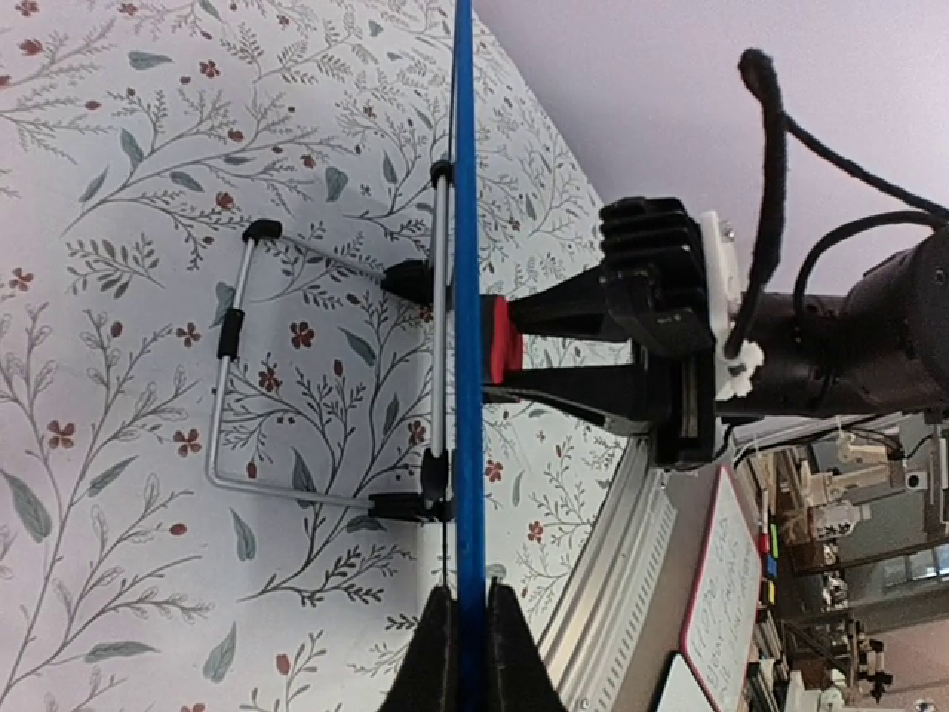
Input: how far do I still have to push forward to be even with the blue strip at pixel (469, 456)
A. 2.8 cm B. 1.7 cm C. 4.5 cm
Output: B
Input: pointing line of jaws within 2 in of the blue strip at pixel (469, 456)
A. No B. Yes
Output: B
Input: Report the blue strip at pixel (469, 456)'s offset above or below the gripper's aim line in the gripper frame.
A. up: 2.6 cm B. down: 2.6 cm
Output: A
